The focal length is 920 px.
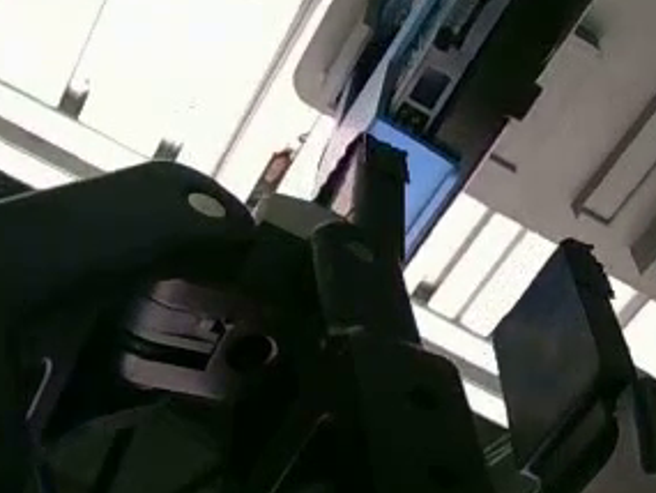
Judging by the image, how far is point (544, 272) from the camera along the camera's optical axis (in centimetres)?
15.5

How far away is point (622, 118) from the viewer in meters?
0.333

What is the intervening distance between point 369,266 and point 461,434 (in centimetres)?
3.2

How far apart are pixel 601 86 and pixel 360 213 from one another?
0.735ft

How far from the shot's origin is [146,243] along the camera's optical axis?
102mm

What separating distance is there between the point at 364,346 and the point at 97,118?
0.293 metres

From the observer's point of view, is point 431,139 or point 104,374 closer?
point 104,374

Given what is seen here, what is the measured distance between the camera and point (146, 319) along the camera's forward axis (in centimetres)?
10.4

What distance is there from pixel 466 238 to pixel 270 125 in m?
0.091

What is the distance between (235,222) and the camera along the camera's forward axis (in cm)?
11.4

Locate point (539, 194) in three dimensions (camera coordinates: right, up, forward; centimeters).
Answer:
(8.3, 2.0, 35.2)

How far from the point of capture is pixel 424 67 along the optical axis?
0.604ft

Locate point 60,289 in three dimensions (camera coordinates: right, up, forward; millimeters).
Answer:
(-26, -4, 91)

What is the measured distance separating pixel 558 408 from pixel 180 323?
5.8cm

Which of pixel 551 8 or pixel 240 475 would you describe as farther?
pixel 551 8

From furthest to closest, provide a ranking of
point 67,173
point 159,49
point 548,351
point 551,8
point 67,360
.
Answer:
1. point 67,173
2. point 159,49
3. point 551,8
4. point 548,351
5. point 67,360

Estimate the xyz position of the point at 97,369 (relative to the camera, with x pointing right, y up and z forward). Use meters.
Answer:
(-0.026, -0.014, 0.105)

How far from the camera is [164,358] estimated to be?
0.109 m

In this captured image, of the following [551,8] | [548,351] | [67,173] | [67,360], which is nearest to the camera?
[67,360]

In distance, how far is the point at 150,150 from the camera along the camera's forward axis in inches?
14.62

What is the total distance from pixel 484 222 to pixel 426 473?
0.296 meters

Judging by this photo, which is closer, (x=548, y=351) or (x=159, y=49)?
(x=548, y=351)

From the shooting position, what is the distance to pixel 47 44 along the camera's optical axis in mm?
354
